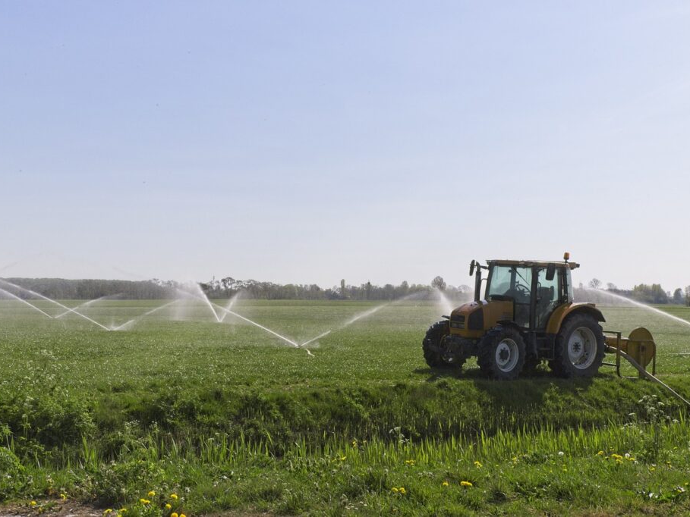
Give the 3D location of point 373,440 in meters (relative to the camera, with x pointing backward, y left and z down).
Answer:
(-12.94, -0.53, 3.35)

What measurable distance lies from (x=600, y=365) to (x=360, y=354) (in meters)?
8.05

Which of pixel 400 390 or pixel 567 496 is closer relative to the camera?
pixel 567 496

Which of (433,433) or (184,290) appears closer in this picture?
(433,433)

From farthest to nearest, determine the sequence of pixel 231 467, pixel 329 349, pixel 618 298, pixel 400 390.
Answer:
pixel 329 349
pixel 618 298
pixel 400 390
pixel 231 467

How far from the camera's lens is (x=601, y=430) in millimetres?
14224

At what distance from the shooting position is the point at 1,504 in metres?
9.14

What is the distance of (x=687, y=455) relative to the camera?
35.3 feet

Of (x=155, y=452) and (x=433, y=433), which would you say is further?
(x=433, y=433)

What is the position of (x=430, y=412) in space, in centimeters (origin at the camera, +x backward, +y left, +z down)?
(-1518, -185, 332)

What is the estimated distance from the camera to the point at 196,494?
9.10 meters

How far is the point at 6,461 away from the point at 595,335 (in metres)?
14.6

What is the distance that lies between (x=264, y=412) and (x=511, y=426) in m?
5.34

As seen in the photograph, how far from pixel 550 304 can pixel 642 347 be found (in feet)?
10.5

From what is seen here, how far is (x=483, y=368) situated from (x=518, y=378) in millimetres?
1184

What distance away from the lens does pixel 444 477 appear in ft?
31.6

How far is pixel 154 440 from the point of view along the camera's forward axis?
13.1 metres

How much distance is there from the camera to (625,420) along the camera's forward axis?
53.2ft

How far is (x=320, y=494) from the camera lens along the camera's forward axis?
8.98m

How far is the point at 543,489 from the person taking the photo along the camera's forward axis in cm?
898

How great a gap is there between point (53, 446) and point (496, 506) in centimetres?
775

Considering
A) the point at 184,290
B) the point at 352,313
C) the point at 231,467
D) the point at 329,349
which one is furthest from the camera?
the point at 352,313

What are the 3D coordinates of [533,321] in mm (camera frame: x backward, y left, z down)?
(-17919, -4793, 1617)
